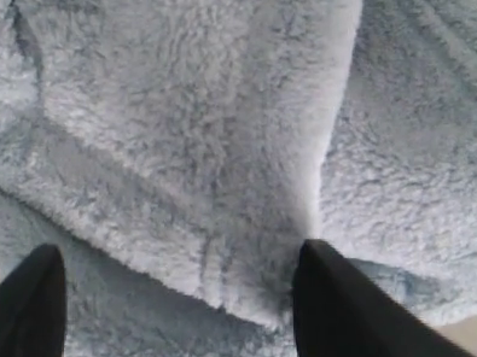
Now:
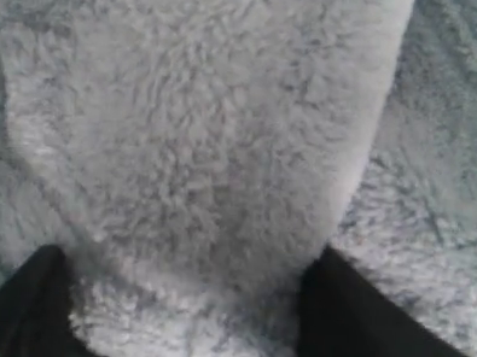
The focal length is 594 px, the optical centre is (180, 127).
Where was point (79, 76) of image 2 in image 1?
[106, 44]
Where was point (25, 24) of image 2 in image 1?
[58, 7]
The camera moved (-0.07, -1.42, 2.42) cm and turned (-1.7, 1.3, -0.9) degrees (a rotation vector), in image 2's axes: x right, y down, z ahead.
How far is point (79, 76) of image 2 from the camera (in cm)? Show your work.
In image 1: (106, 44)
Lens distortion: small
Corrected for the turn = (106, 44) rotated by (1.7, -1.3, 0.9) degrees = (93, 24)
Shift in y = 24 - 76 = -52 px
Pixels from centre = 24 - 127 = -103 px
Depth = (focal length * move down - pixels from centre * move ahead) / shift = (594 * (-1.42) - (-103) * 2.42) / (-52) = (-843.48 - (-249.26)) / (-52) = -594.22 / (-52) = 11.4 cm
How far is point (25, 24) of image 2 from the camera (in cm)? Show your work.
In image 1: (58, 7)
Lens distortion: small
Corrected for the turn = (58, 7) rotated by (1.7, -1.3, 0.9) degrees = (45, -14)
Shift in y = -14 - 24 = -38 px
Pixels from centre = -14 - 127 = -141 px
Depth = (focal length * move down - pixels from centre * move ahead) / shift = (594 * (-1.42) - (-141) * 2.42) / (-38) = (-843.48 - (-341.22)) / (-38) = -502.26 / (-38) = 13.2 cm
